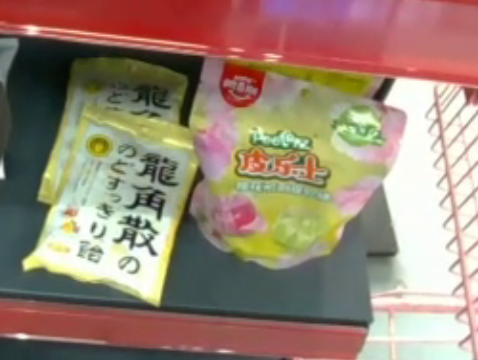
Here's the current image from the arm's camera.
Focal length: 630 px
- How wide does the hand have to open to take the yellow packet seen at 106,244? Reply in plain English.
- To fit around the yellow packet seen at 106,244, the fingers should spread 11.8 centimetres.
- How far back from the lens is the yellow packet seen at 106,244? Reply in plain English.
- The yellow packet seen at 106,244 is at a depth of 59.1 centimetres.
